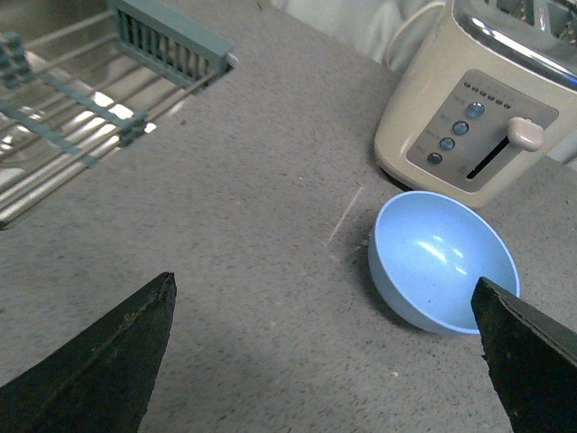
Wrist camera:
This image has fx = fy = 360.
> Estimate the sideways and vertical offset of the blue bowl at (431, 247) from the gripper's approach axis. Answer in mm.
The gripper should go 134 millimeters to the right and 136 millimeters down.
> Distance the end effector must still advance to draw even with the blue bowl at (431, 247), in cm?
22.1 centimeters along the approach axis.
